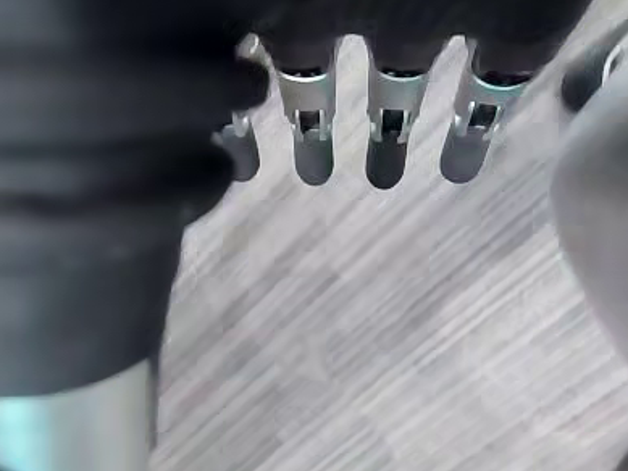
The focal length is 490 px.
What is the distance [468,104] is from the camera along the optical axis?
0.425 feet

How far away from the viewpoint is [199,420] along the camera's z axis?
0.71m

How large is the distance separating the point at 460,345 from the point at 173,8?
0.58 metres

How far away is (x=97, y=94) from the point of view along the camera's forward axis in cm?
4.7

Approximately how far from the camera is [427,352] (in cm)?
59.3

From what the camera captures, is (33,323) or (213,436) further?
(213,436)

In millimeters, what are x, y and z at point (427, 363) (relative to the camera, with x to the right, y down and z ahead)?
(139, 158, 593)

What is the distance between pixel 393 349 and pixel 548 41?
1.794ft

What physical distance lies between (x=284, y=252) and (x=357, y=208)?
116mm

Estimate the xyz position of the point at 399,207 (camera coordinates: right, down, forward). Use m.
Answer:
(0.105, -0.034, 0.609)

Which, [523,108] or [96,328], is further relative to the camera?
[523,108]

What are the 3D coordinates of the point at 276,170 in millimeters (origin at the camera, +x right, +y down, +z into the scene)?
(-51, -88, 669)

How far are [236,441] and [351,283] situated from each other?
292 millimetres

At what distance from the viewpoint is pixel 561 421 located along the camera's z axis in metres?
0.53

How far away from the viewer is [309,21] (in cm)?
8.0

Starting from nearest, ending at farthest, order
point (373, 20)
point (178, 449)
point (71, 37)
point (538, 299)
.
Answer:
point (71, 37), point (373, 20), point (538, 299), point (178, 449)

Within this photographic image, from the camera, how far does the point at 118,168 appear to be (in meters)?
0.05

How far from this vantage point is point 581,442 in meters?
0.52

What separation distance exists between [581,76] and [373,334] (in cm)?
37.5

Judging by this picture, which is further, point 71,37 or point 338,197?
point 338,197

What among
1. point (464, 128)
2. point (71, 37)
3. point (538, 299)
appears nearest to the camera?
point (71, 37)

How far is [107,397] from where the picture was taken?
6.5 cm

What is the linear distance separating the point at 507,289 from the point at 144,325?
0.56 m
